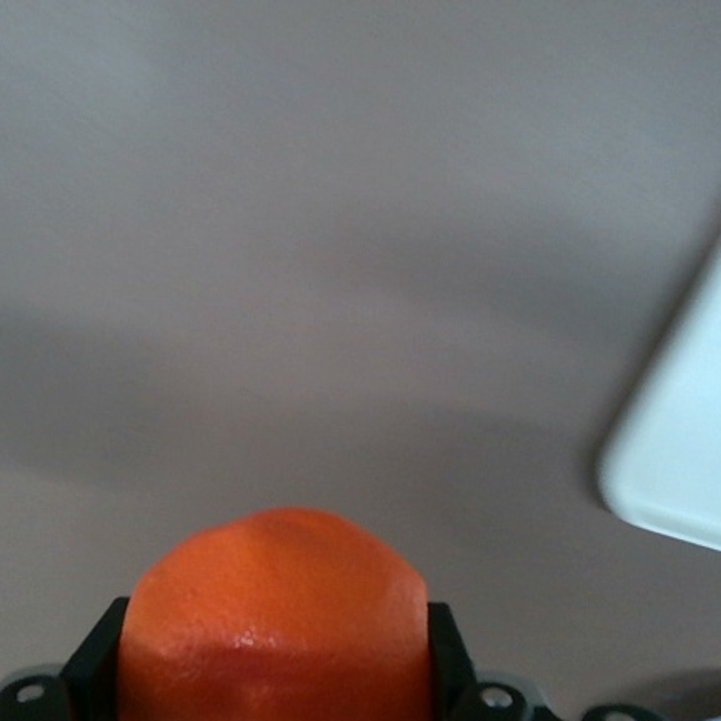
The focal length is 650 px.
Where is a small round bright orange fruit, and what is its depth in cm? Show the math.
Position in the image: (273, 665)
Edges: (119, 653), (427, 653)
Apparent size = 427 - 119 = 308 px
True size ≈ 6.2 cm
Distance = focal length * true size / apparent size = 650 * 6.2 / 308 = 13.1 cm
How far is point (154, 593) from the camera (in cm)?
13.5
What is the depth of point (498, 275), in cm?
28.7
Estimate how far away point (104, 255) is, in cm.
27.7
